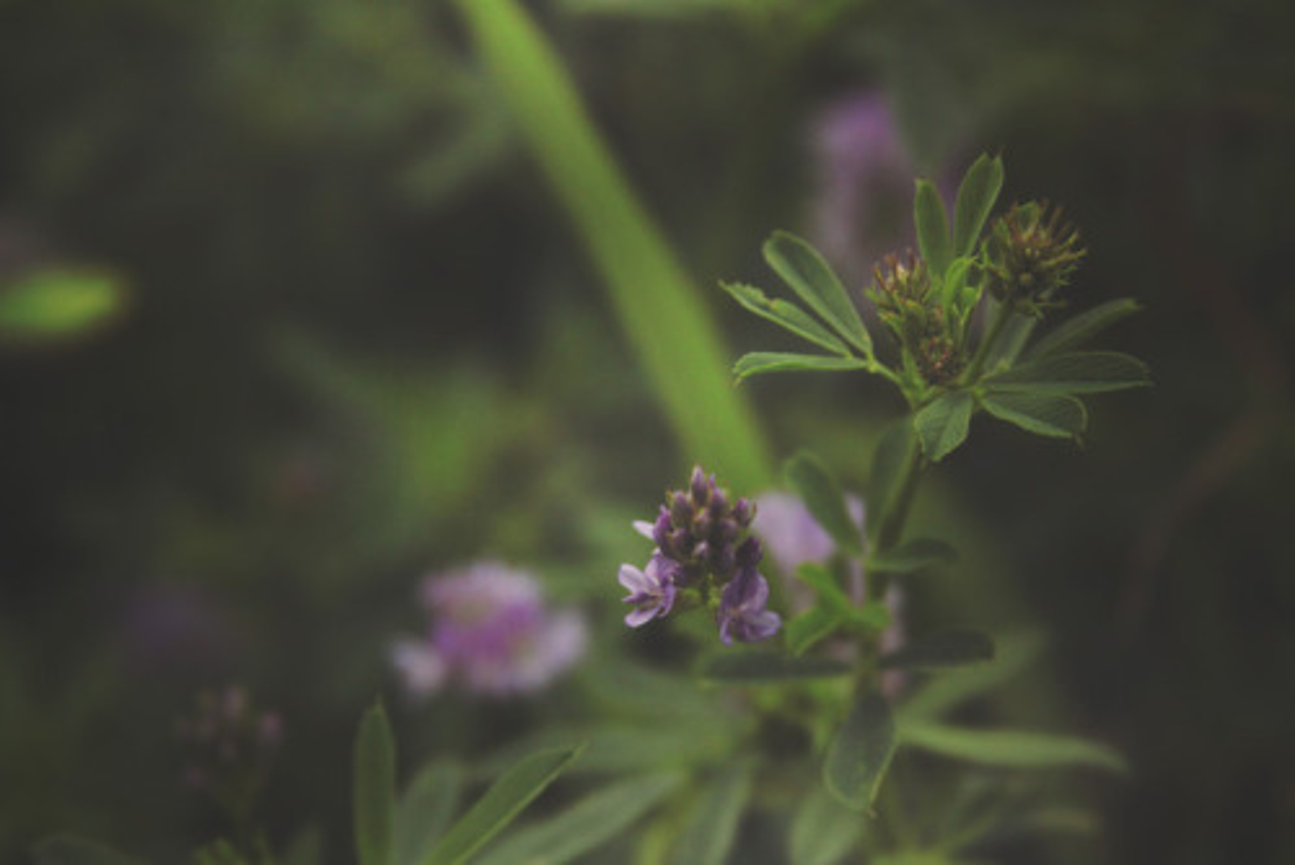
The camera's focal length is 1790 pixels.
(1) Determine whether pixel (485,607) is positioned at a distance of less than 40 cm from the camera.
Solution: yes
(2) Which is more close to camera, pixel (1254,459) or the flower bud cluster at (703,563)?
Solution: the flower bud cluster at (703,563)
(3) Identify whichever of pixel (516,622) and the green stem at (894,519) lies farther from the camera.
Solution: pixel (516,622)
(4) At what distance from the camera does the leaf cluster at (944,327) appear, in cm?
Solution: about 18.7 cm
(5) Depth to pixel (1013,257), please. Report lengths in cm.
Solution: about 18.1 cm
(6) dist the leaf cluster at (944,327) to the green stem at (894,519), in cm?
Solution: about 2.5 cm
